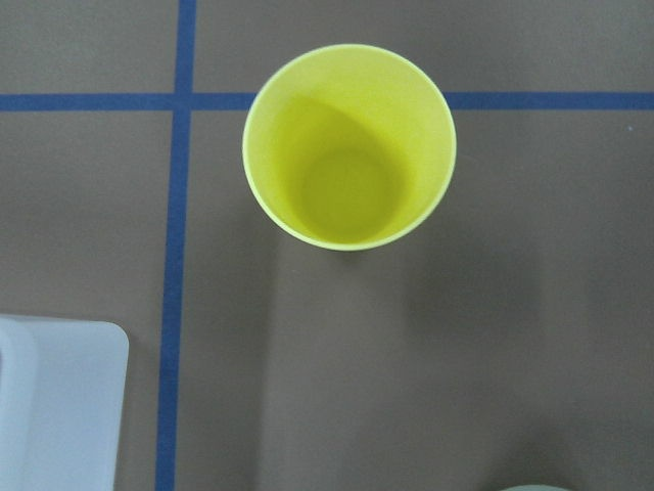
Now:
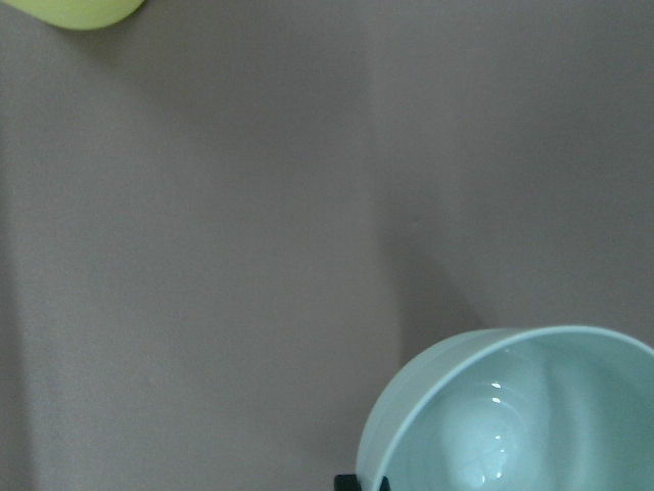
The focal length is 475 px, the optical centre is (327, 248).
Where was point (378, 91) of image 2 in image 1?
[550, 300]
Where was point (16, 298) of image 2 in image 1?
[262, 427]
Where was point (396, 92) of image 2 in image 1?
[564, 302]
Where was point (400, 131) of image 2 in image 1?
[565, 332]
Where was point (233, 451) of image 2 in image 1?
out of view
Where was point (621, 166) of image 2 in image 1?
out of view
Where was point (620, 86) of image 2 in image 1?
out of view
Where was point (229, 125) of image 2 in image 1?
[433, 315]
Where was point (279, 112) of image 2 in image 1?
[472, 309]
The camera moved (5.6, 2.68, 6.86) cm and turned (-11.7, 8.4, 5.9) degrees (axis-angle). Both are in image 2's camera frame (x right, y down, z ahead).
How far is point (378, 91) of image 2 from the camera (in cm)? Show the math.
In image 1: (550, 300)
Lens distortion: small
Corrected for the turn = (550, 300) rotated by (11.7, -8.4, -5.9) degrees = (469, 184)
Parallax in y = 184 - 91 = 93 px
Pixels from centre = 184 - 248 = -64 px
Depth = (focal length × move down - pixels from centre × move ahead) / parallax = (475 × 2.68 - (-64) × 6.86) / 93 = (1273 - (-439.04)) / 93 = 1712.04 / 93 = 18.4 cm
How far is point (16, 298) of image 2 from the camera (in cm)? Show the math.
In image 1: (262, 427)
Lens distortion: small
Corrected for the turn = (262, 427) rotated by (11.7, -8.4, -5.9) degrees = (208, 335)
Parallax in x = 208 - 16 = 192 px
Pixels from centre = 208 - 327 = -119 px
Depth = (focal length × move right - pixels from centre × move ahead) / parallax = (475 × 5.6 - (-119) × 6.86) / 192 = (2660 - (-816.34)) / 192 = 3476.34 / 192 = 18.1 cm
